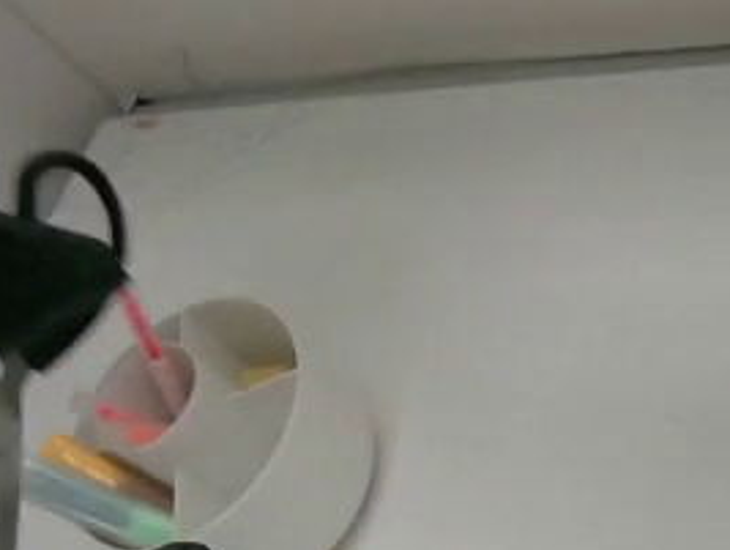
Q: i need the depth for the point at 56,280
[A] 53.1 centimetres [B] 31.2 centimetres [C] 18.3 centimetres
A: [B]
Q: i need the depth for the point at 326,411
[A] 145.2 centimetres [B] 235.8 centimetres [C] 89.4 centimetres [D] 55.0 centimetres
A: [D]
Q: i need the depth for the point at 77,253
[A] 59.4 centimetres [B] 31.4 centimetres [C] 112.4 centimetres [D] 212.5 centimetres
A: [B]
Q: i need the depth for the point at 157,477
[A] 56.0 centimetres [B] 98.2 centimetres
A: [A]
Q: i need the depth for the point at 498,472
[A] 111.7 centimetres [B] 438.4 centimetres [C] 221.3 centimetres [D] 56.4 centimetres
A: [D]
Q: i need the depth for the point at 337,283
[A] 34.6 centimetres [B] 71.3 centimetres [C] 16.8 centimetres
A: [B]
